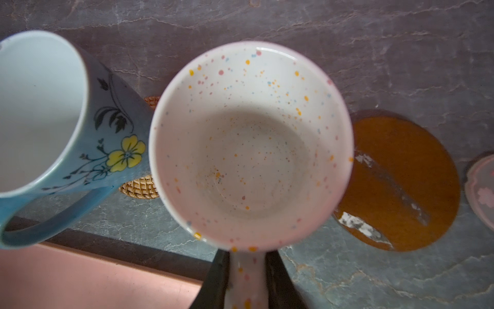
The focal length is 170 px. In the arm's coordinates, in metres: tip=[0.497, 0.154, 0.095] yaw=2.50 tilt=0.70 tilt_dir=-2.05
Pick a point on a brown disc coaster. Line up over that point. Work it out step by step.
Brown disc coaster: at (401, 182)
Where the gripper would land: (241, 249)
Error right in the picture ≈ 0.129 m
Error up in the picture ≈ 0.036 m
Picture right, in the arm's axes = (cos(yaw), sin(yaw)) = (cos(2.50), sin(2.50)) = (-0.801, 0.598)
Picture up, in the arm's axes = (-sin(yaw), cos(yaw)) = (-0.598, -0.801)
Move = error right × picture right + error up × picture up = 0.129 × (-0.801, 0.598) + 0.036 × (-0.598, -0.801) = (-0.125, 0.048) m
Goal = tip + move = (0.497, 0.154) + (-0.125, 0.048) = (0.372, 0.202) m
Length of the move = √((-0.125)² + 0.048²) = 0.134 m
Already lined up (within 0.02 m)? 0.134 ≥ 0.02, so no
